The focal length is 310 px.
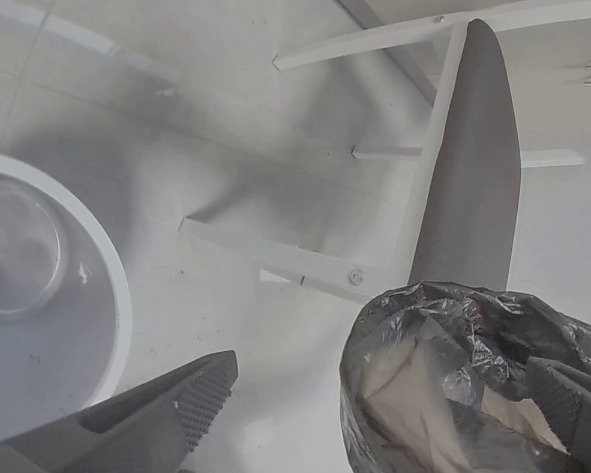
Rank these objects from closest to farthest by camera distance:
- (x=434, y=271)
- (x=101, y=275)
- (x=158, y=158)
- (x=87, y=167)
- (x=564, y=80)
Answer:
(x=434, y=271), (x=101, y=275), (x=87, y=167), (x=158, y=158), (x=564, y=80)

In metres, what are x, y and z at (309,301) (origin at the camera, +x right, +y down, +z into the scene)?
(0.034, 0.166, 0.799)

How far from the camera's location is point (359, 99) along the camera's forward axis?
797mm

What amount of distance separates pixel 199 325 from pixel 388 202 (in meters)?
0.691

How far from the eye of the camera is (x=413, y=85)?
0.984 m

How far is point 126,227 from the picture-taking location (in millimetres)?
471

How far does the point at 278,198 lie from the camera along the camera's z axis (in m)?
0.672

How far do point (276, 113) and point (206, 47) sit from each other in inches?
7.64

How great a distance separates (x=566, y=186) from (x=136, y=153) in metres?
1.269

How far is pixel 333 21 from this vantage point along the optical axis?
26.32 inches

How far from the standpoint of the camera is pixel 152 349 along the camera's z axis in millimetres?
528

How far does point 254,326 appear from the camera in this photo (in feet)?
2.250

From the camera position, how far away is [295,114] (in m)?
0.659

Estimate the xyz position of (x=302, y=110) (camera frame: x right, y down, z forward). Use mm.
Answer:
(7, -281, 668)

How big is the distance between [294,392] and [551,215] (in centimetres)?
104.1

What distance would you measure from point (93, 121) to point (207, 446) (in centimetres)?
66.9

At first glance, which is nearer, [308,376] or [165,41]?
[165,41]

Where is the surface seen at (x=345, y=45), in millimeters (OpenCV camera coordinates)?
(70, -317, 457)

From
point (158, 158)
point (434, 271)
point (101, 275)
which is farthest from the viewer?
point (158, 158)

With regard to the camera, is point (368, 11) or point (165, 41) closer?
point (165, 41)

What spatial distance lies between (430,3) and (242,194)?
0.565 metres

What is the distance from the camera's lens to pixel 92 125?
0.405 m

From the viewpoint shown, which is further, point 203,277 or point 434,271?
point 203,277
